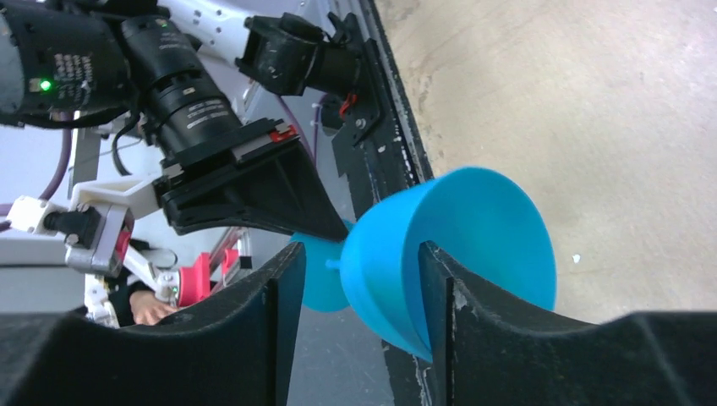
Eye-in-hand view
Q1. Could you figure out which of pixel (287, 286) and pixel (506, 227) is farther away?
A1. Pixel (506, 227) is the farther one.

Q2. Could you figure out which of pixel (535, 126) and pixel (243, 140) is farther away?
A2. Pixel (535, 126) is the farther one.

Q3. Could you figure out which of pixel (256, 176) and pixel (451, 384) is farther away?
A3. Pixel (256, 176) is the farther one.

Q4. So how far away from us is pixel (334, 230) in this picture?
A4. Maybe 281 millimeters.

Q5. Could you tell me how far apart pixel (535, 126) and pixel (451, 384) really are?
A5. Straight line: 250 millimeters.

